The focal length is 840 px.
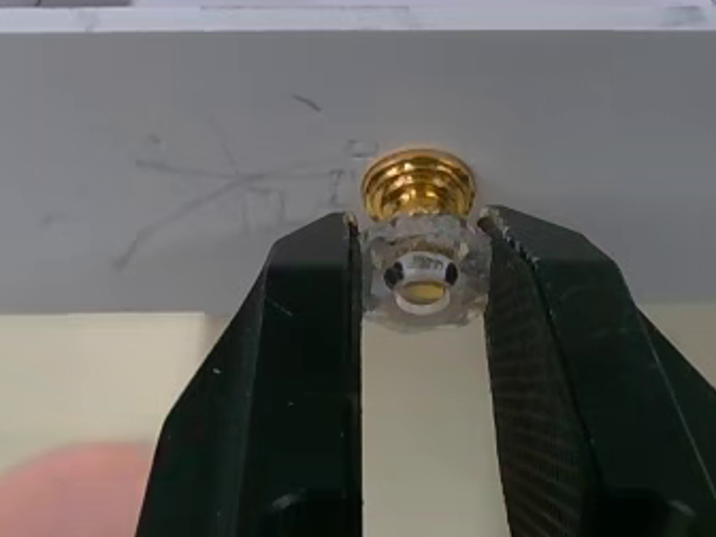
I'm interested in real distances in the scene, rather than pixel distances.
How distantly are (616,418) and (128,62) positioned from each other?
0.195ft

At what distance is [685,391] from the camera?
0.221ft

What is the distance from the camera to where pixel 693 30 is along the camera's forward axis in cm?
8.7

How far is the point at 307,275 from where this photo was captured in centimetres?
8.0

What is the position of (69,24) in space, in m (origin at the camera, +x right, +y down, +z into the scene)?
(-0.030, -0.026, 0.085)

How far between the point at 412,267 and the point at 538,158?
21mm

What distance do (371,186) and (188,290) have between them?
0.106 feet

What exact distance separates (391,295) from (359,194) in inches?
0.59

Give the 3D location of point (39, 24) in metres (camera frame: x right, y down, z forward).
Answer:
(-0.034, -0.026, 0.085)

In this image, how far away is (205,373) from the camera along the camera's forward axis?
7.3 cm

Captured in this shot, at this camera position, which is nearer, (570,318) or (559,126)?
(570,318)

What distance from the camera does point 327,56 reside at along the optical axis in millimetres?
88

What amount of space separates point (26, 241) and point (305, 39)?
0.159 ft

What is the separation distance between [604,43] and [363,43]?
1.00 inches

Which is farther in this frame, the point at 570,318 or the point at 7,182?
the point at 7,182

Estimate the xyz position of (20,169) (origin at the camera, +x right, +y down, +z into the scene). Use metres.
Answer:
(-0.041, -0.012, 0.099)

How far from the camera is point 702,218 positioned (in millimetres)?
109

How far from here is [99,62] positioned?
0.287 ft

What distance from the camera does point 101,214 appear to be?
105mm

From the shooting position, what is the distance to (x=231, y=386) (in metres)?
0.07
